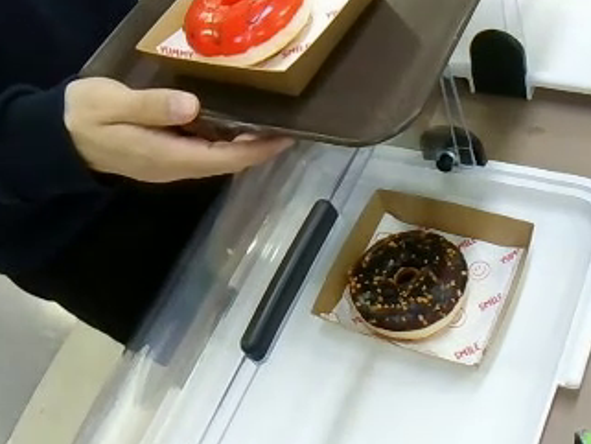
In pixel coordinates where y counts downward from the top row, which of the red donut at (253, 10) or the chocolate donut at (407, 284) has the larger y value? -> the chocolate donut
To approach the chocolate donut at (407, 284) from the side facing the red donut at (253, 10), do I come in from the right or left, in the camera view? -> left
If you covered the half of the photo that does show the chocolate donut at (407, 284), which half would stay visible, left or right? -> left
